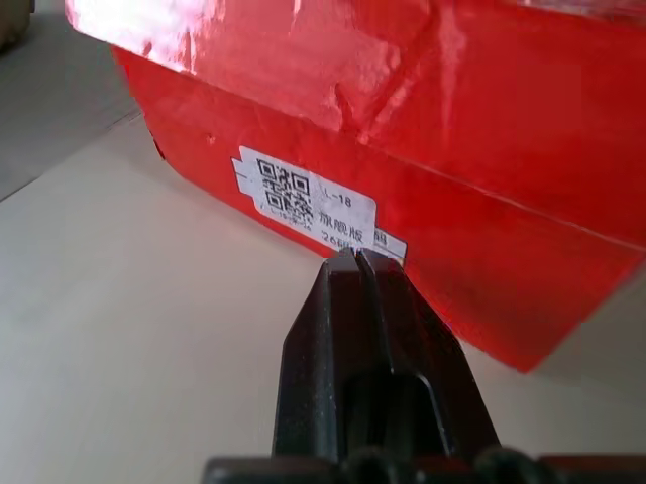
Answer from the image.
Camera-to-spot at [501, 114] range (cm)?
6.9
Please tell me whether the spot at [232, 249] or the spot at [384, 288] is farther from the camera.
spot at [232, 249]
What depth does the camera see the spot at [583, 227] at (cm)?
7.2
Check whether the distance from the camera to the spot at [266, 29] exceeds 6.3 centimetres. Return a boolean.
true
